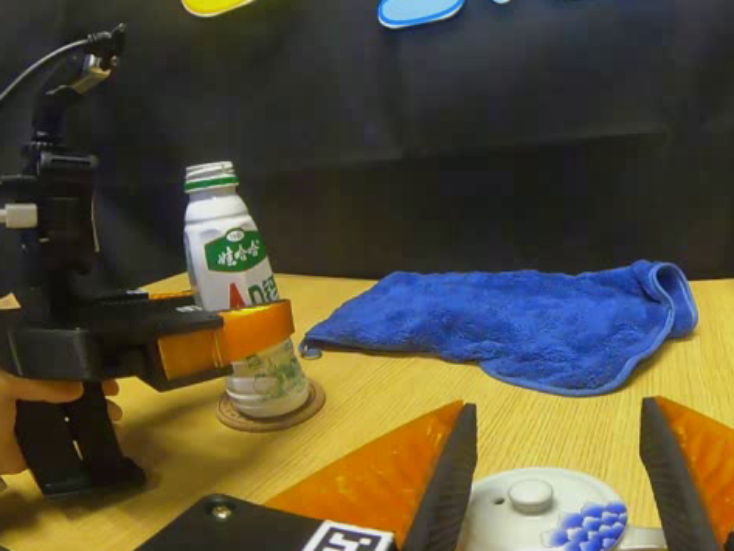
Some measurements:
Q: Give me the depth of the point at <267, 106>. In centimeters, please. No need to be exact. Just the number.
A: 69
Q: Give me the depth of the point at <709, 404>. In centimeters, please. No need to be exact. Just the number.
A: 26
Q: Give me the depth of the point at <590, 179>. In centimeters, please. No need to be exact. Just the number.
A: 51
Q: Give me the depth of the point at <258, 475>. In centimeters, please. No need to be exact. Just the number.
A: 29
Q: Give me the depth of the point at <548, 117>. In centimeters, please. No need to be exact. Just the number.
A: 51
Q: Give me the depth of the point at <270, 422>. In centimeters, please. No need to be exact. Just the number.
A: 35
